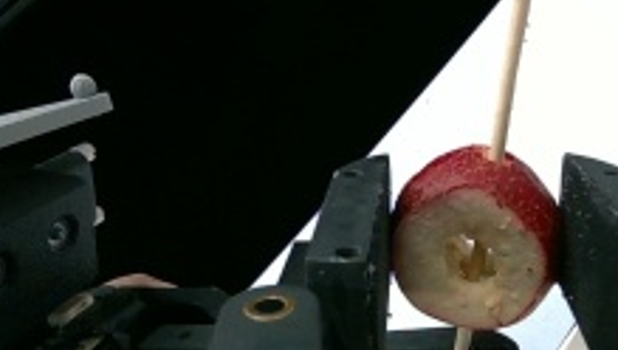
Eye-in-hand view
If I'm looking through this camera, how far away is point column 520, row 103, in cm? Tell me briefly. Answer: Point column 520, row 103 sits about 39.4 cm away.
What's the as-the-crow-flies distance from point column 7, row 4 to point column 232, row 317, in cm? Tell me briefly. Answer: Looks like 119.3 cm.
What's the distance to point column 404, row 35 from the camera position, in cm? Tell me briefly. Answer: Approximately 139.0 cm.
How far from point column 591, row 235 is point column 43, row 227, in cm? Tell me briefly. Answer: My estimate is 11.6 cm.
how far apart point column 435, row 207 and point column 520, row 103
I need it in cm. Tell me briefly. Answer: About 33.9 cm apart.
